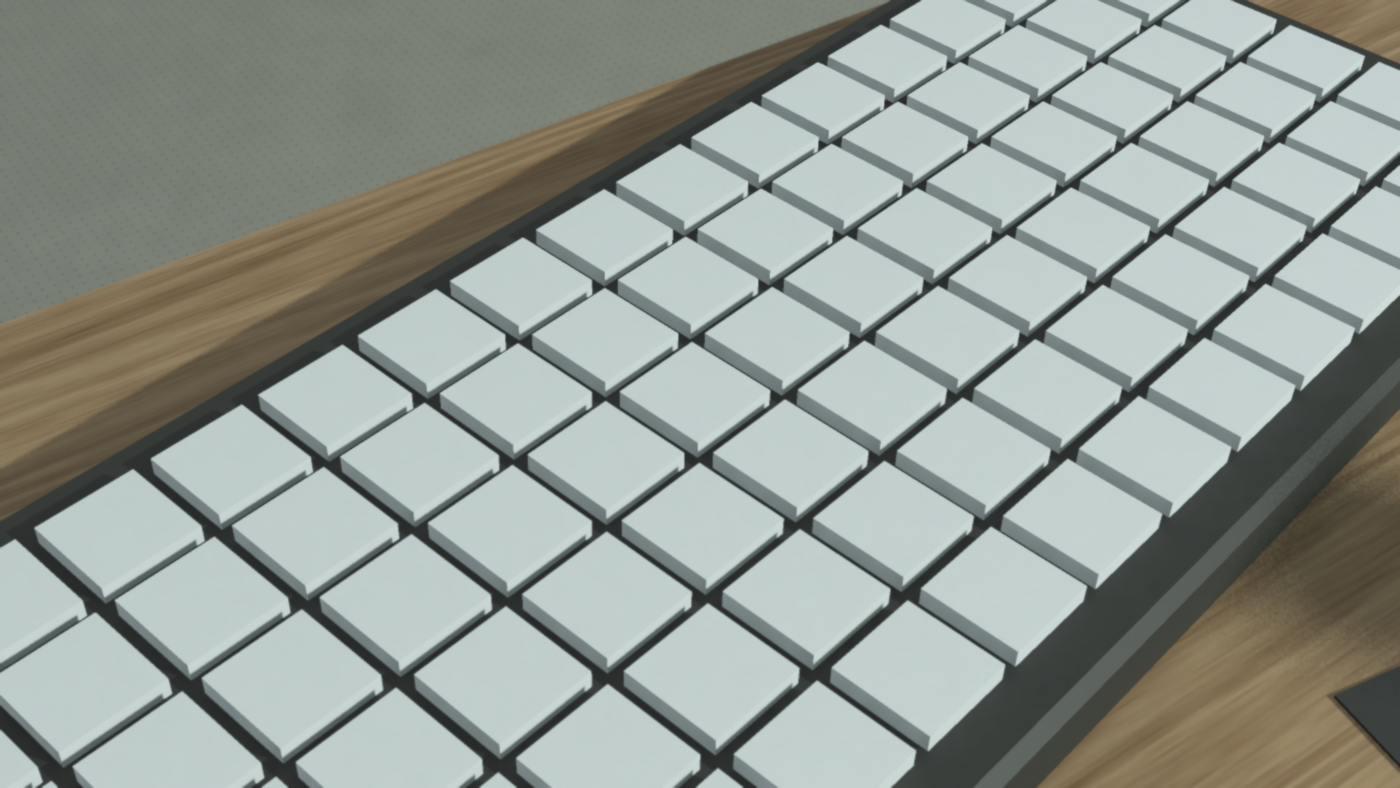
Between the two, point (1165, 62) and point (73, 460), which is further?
point (1165, 62)

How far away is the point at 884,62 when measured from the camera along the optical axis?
0.349 meters

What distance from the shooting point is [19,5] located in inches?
67.78

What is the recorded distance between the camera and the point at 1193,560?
260 mm

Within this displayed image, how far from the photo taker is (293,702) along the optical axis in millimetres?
234

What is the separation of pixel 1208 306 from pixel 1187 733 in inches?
2.97

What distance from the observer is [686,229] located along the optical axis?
312 mm

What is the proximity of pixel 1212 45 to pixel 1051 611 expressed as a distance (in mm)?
156

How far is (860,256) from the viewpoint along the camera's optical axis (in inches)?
12.00

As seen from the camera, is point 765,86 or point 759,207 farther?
point 765,86

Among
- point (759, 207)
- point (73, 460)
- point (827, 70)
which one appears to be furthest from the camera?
point (827, 70)

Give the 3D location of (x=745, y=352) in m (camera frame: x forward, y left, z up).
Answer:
(0.286, -0.007, 0.006)

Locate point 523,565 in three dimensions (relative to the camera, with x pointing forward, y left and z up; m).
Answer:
(0.252, 0.024, -0.023)

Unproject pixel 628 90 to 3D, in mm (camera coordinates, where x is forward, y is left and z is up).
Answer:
(1642, 63, 269)

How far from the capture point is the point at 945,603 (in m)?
0.249

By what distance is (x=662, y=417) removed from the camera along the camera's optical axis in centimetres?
27.5

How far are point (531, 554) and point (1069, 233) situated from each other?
4.47 inches

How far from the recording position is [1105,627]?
25.1 cm

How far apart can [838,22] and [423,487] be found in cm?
17.3

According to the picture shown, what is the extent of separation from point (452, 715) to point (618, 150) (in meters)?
0.149

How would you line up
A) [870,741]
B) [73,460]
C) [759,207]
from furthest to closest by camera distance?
[759,207], [73,460], [870,741]

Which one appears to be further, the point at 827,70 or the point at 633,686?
the point at 827,70

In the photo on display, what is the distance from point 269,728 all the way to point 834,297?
0.378ft
